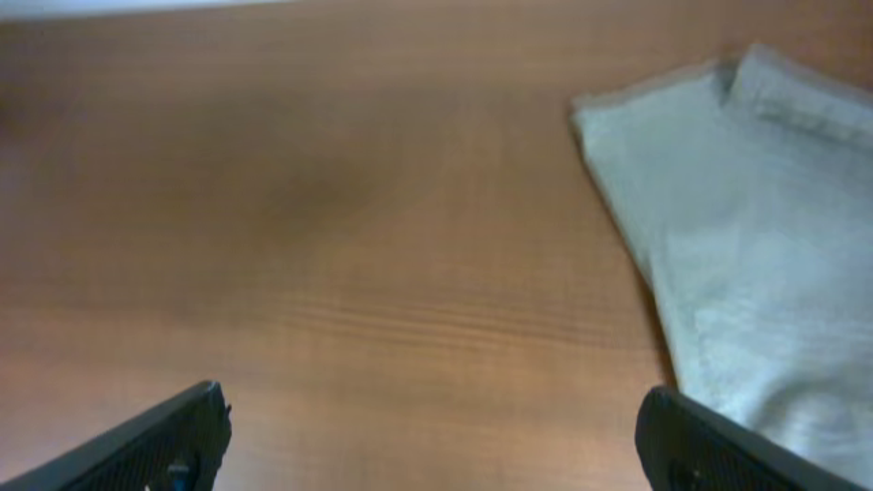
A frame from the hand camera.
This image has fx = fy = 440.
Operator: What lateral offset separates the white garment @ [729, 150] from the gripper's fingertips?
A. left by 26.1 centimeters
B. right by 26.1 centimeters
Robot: B. right by 26.1 centimeters
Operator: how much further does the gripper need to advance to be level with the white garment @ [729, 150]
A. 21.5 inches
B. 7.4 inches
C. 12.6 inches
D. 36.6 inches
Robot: C. 12.6 inches
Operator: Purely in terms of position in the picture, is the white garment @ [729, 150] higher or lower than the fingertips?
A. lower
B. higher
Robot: B. higher
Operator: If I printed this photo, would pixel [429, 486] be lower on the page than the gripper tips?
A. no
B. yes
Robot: B. yes
